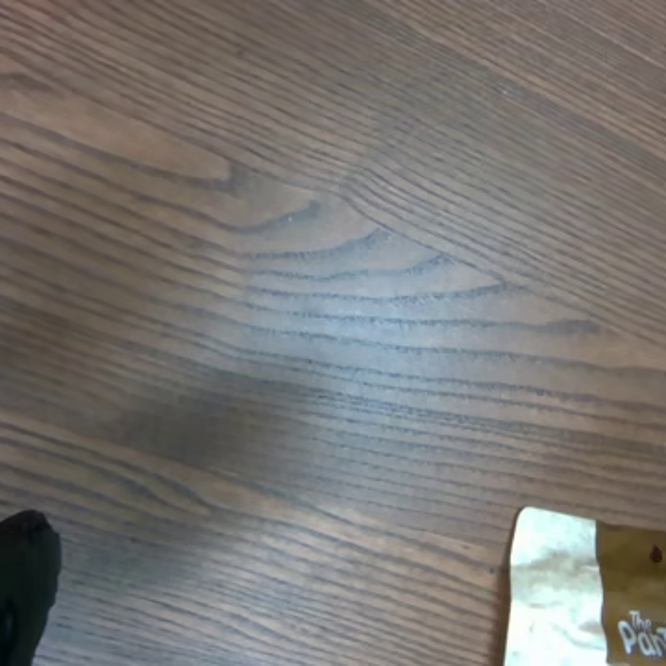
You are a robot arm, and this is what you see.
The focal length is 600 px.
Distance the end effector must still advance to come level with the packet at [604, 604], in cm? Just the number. 12.2
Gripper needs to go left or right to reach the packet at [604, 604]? right
